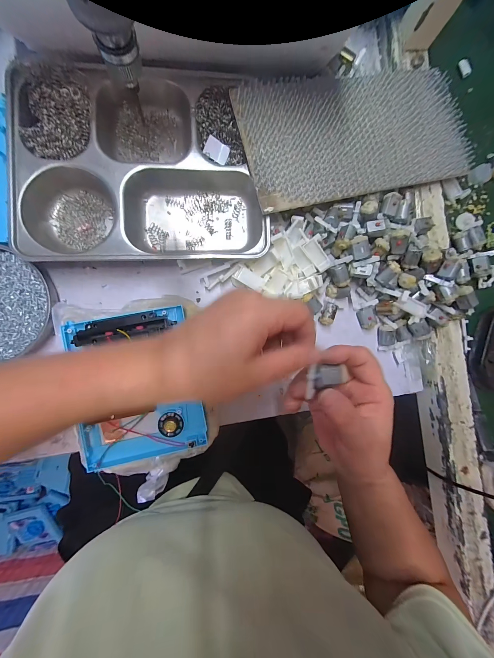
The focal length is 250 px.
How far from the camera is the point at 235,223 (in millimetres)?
323

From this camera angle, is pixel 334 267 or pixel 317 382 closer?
pixel 317 382

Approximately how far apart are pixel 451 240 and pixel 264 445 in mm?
479

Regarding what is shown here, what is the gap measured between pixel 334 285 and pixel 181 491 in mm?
354

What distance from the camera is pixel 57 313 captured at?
0.277 metres

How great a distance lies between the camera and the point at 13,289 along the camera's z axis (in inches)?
11.37

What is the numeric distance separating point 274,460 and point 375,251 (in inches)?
17.11

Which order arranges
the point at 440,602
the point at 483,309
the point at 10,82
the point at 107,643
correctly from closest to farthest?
the point at 107,643 → the point at 440,602 → the point at 10,82 → the point at 483,309

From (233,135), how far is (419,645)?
1.746 ft

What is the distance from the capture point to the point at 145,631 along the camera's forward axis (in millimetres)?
164

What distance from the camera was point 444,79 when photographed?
12.93 inches

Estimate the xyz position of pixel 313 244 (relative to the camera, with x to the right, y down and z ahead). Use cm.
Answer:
(8.3, -10.5, 30.5)

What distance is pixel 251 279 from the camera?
307 mm

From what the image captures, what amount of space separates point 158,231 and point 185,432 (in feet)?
0.815

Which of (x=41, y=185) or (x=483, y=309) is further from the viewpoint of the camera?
(x=483, y=309)

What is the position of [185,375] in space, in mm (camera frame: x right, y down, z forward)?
(-39, 29, 155)

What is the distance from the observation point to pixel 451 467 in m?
0.343

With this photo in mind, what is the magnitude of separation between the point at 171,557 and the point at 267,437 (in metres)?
0.341

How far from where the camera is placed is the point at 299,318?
17.4 centimetres

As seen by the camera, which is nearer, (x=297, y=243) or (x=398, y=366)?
(x=297, y=243)

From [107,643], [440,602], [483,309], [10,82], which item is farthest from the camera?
[483,309]

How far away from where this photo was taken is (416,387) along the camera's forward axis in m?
0.350

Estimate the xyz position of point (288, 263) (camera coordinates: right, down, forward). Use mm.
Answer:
(51, -80, 303)
